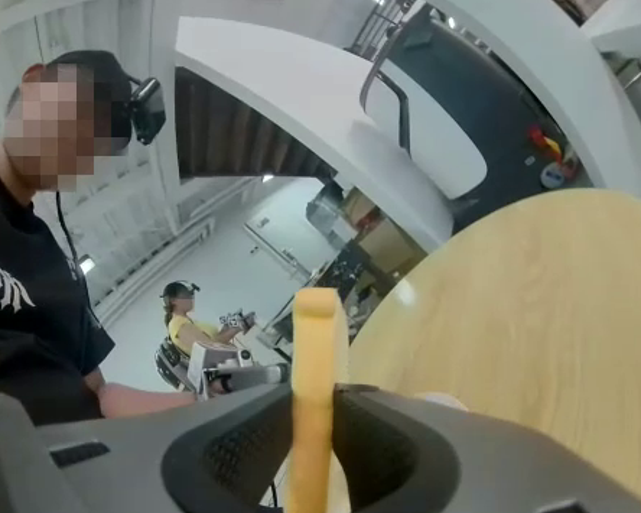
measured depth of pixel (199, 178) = 2.31m
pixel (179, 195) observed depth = 2.17m
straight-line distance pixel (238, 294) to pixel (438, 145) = 3.02m
